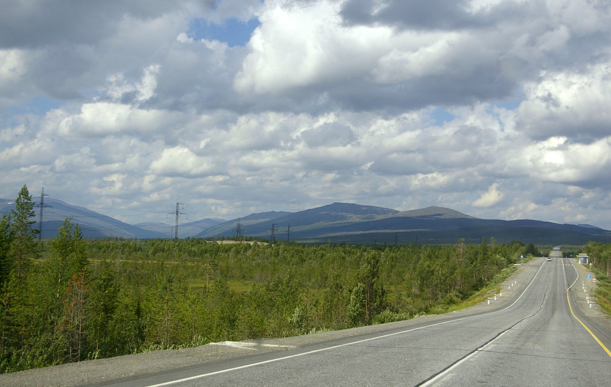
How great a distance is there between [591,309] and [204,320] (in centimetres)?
5046

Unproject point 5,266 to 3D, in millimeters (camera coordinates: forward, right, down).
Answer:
(37935, -25371, 6220)

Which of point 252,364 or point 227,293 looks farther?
point 227,293

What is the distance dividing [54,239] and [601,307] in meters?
72.6

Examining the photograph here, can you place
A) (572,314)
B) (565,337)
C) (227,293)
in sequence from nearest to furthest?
(565,337) → (572,314) → (227,293)

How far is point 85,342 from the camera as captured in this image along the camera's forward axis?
4477cm

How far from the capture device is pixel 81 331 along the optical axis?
42625 millimetres

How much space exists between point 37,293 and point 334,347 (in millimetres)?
39930

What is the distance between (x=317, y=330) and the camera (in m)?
25.6

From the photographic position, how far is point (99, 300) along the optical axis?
4845 cm

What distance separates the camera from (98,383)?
811 cm

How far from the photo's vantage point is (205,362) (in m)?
10.7

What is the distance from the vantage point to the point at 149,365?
33.2 feet

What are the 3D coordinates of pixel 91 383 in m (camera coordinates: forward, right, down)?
(8.09, -3.84, 3.42)

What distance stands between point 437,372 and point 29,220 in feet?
177

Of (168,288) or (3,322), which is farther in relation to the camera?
(168,288)

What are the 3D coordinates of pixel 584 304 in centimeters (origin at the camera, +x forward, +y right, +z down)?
(6721, 4055, 1613)

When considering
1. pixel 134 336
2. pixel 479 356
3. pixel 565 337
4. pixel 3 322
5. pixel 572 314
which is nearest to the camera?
pixel 479 356

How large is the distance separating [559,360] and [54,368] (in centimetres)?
1284

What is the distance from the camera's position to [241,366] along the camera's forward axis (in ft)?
32.6

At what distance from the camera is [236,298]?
2846 inches

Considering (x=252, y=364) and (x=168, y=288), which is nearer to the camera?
(x=252, y=364)

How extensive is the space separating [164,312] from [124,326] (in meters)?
8.10
